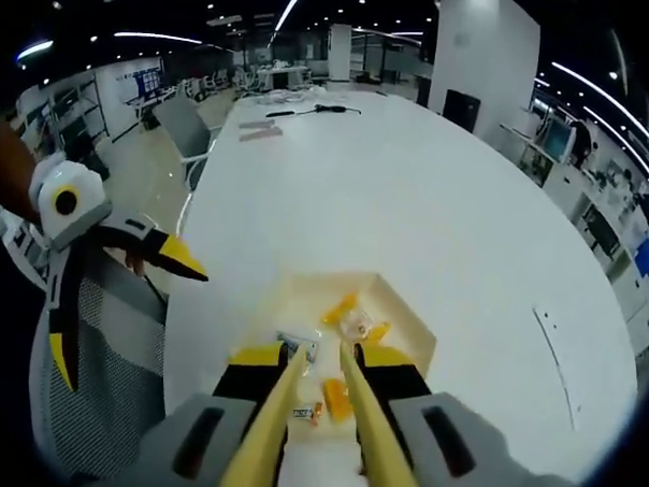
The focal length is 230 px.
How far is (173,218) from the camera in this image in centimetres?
167.0

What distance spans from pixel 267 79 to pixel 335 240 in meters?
5.257

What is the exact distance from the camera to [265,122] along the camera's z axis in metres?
0.768

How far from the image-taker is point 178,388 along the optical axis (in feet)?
0.617

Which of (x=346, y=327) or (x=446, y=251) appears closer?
(x=346, y=327)

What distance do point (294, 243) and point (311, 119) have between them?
25.69 inches

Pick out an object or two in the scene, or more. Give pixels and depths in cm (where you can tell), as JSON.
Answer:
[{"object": "cream hexagonal tray", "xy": [415, 313], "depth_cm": 23.7}, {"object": "white table", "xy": [434, 177], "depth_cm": 51.7}, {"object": "grey mesh chair", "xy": [106, 398]}]

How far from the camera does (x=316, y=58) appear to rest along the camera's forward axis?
169.24 inches

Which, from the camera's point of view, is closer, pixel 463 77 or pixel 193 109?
pixel 193 109

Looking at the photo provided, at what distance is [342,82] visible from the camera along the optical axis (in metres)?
4.622

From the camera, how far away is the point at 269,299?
0.825 ft

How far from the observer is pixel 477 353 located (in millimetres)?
227

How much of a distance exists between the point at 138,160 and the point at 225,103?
2379 mm

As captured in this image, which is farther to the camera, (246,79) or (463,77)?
(246,79)

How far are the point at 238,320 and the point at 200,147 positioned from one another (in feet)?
4.234

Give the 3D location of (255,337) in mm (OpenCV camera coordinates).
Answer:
(-76, 103, 226)

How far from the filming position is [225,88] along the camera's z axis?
15.341 ft

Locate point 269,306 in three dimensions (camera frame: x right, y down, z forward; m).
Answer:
(-0.064, 0.073, 0.249)
